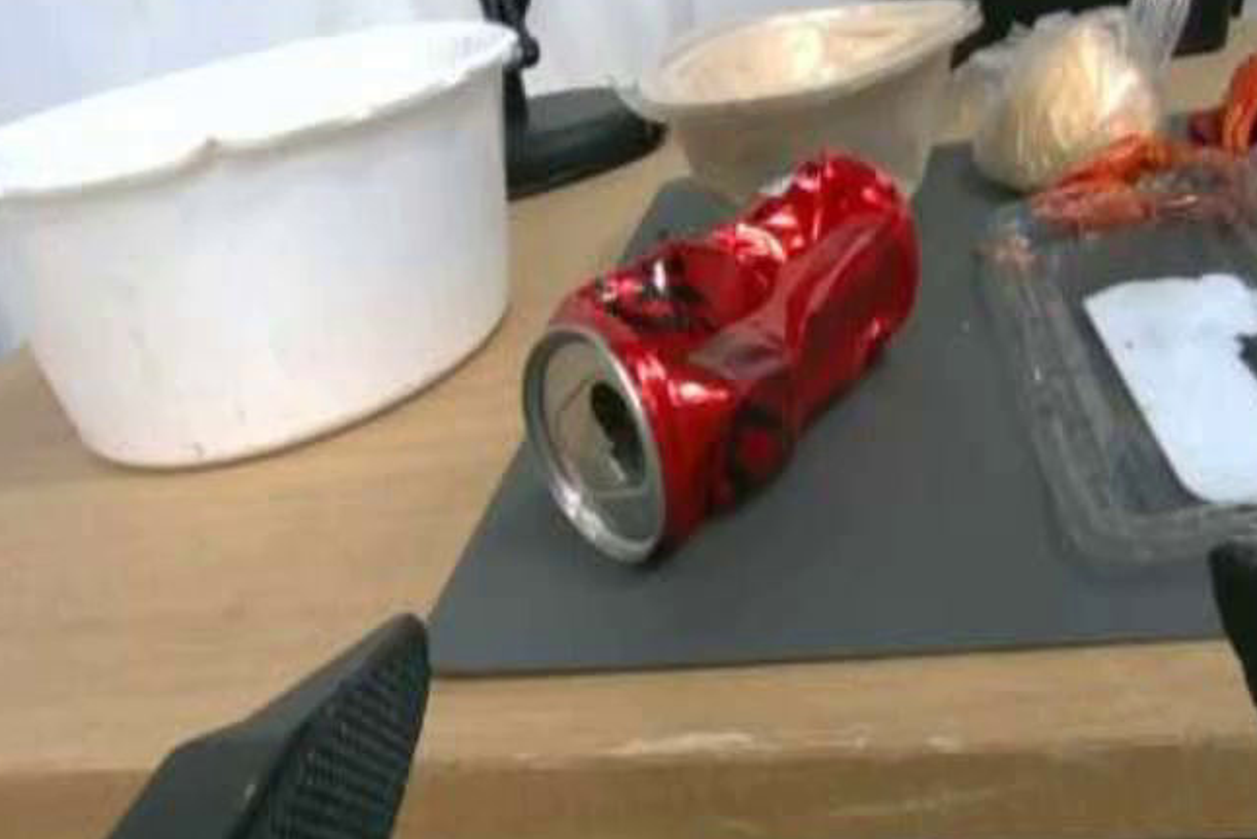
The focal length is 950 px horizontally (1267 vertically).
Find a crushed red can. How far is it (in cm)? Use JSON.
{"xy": [680, 376], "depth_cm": 25.3}
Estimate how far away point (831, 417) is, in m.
0.32
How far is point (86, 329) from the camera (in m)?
0.34
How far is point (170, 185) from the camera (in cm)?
31.3
